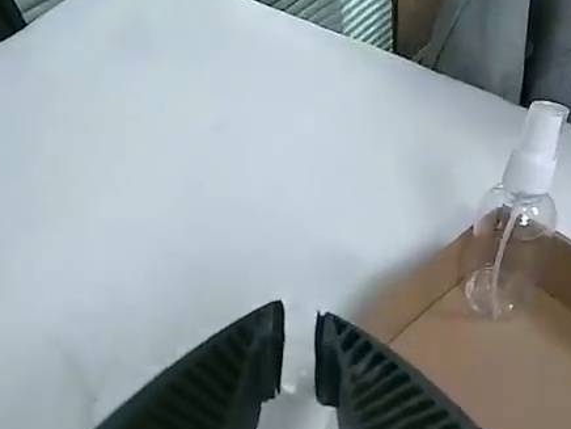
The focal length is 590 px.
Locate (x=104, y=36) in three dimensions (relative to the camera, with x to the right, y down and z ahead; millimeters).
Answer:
(-172, -170, 588)

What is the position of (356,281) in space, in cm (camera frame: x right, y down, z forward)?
(4.8, 4.5, 39.1)

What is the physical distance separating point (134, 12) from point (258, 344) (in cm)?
55.8

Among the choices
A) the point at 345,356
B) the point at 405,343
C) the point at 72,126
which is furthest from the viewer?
the point at 72,126

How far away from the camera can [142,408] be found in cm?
9.7

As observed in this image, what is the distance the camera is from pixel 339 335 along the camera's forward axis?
0.122m

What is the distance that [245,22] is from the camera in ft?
1.928

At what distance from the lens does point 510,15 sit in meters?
0.474

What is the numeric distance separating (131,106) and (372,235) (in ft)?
0.798

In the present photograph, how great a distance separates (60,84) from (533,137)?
1.365 feet

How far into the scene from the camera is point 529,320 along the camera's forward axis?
1.220 feet

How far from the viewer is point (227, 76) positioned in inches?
21.18

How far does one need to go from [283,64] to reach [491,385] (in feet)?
1.095

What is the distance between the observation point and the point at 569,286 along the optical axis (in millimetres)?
367

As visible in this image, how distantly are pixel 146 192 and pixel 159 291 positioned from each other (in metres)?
0.091

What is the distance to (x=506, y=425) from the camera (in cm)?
33.6

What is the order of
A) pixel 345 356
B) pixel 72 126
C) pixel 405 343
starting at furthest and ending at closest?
pixel 72 126 → pixel 405 343 → pixel 345 356

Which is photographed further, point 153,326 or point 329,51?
point 329,51

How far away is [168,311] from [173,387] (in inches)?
11.56

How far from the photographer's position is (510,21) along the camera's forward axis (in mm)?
478

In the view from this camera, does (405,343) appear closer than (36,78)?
Yes

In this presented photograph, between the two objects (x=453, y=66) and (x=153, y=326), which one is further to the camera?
(x=453, y=66)

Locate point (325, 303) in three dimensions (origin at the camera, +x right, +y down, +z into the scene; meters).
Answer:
(0.026, 0.058, 0.381)
